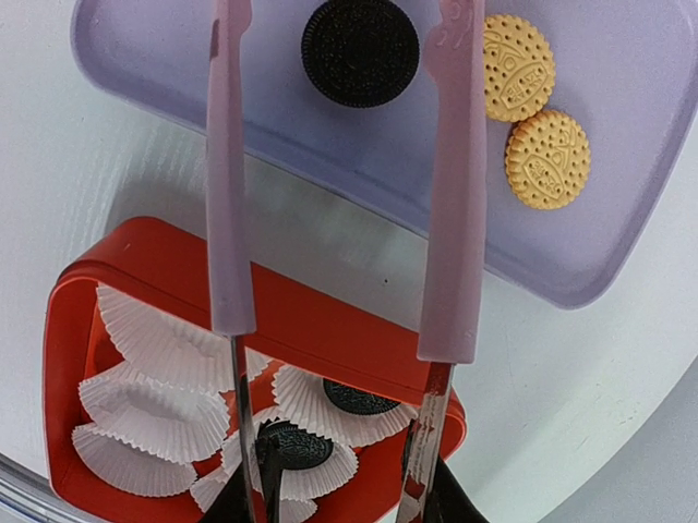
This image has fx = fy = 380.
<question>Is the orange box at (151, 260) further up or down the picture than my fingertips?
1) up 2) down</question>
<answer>1</answer>
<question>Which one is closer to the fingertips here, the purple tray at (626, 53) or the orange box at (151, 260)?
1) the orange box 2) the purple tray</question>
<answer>1</answer>
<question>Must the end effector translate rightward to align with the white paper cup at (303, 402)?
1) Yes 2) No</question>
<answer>2</answer>
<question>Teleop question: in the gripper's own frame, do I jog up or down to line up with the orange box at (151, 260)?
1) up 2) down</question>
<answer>1</answer>
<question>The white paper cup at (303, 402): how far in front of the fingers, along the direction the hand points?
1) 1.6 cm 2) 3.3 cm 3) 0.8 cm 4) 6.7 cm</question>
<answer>4</answer>
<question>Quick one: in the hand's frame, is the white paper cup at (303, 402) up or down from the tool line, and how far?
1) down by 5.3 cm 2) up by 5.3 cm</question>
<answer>1</answer>
